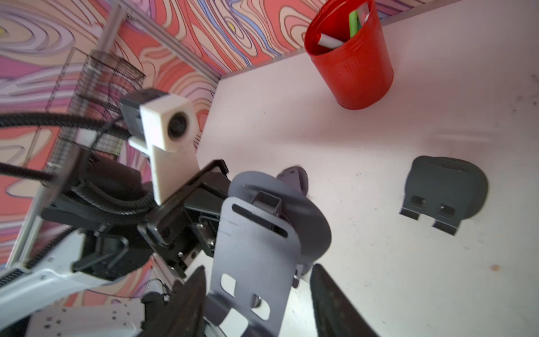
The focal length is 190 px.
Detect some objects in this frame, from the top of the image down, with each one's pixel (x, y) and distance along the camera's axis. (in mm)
green marker: [353, 17]; 303 mm
white marker: [325, 40]; 323 mm
red bucket: [359, 72]; 309 mm
black wire basket: [104, 78]; 584 mm

